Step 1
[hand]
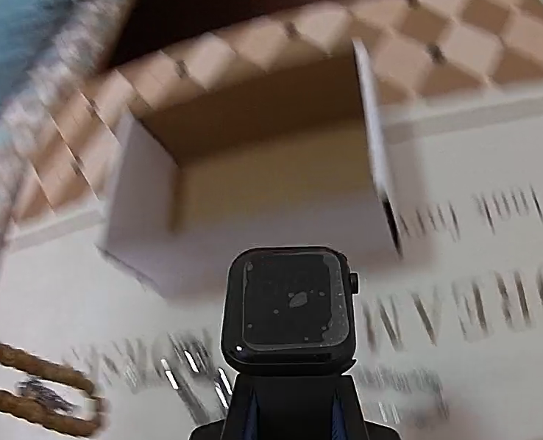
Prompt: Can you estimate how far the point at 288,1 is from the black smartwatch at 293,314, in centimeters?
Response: 132.8

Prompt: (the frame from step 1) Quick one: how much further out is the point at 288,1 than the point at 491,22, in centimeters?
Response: 90.7

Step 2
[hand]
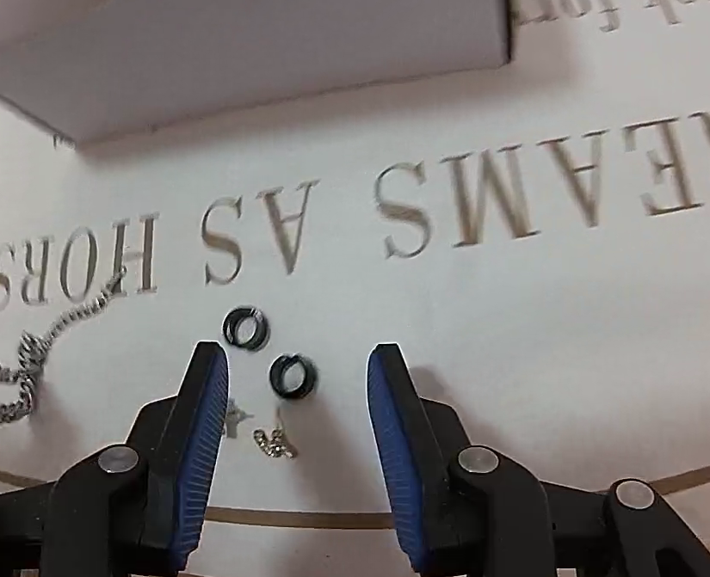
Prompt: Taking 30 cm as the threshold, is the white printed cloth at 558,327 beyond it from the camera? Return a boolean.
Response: False

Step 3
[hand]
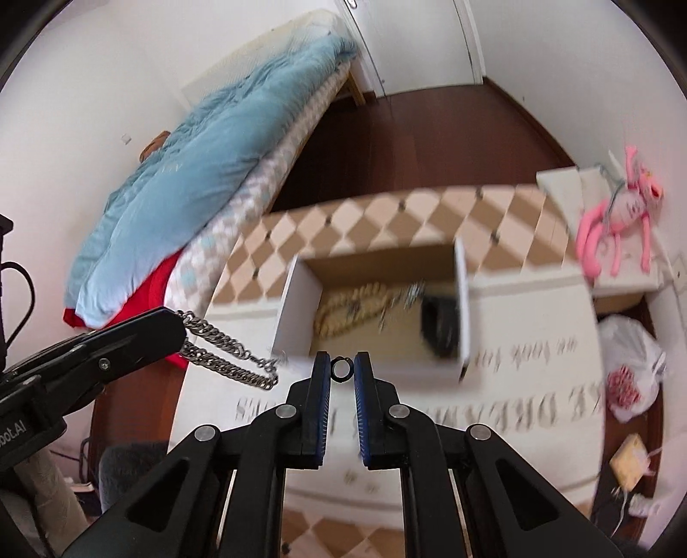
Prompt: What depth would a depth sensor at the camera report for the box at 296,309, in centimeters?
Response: 29.2

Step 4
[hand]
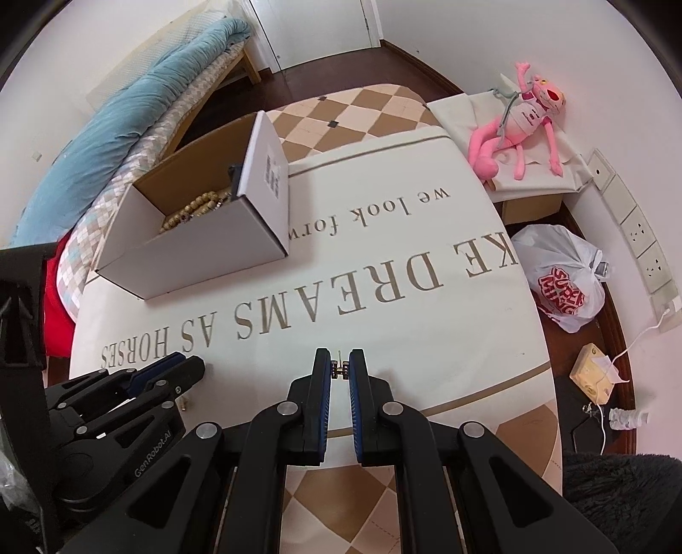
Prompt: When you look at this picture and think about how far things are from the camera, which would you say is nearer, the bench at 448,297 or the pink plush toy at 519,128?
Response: bench

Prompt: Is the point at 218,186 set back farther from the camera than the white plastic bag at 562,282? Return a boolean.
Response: False

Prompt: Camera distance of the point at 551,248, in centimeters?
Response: 44.9

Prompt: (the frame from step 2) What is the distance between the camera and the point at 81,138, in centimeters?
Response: 19.1

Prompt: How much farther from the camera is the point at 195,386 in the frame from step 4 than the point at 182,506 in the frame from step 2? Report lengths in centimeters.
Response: 9.8

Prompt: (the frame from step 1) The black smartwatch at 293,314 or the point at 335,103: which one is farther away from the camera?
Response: point at 335,103

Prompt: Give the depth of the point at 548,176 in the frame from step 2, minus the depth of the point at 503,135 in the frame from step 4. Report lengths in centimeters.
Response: -35.1

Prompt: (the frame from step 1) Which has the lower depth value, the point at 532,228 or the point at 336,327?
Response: point at 336,327

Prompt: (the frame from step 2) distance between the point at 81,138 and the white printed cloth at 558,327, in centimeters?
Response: 19.0

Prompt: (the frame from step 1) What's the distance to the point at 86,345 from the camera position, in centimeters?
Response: 33.5

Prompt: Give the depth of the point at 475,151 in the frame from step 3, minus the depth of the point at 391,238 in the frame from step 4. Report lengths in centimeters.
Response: 86.3

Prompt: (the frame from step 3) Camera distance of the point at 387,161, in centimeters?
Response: 122.9

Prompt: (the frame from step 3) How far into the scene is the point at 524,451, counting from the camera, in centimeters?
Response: 16.9

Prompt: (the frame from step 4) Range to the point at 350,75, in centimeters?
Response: 126.3

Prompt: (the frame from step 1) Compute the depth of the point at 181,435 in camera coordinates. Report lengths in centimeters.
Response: 27.0

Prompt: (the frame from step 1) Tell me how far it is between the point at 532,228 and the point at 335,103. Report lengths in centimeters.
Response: 16.2

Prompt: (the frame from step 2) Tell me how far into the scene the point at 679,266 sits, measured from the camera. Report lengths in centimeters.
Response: 13.0

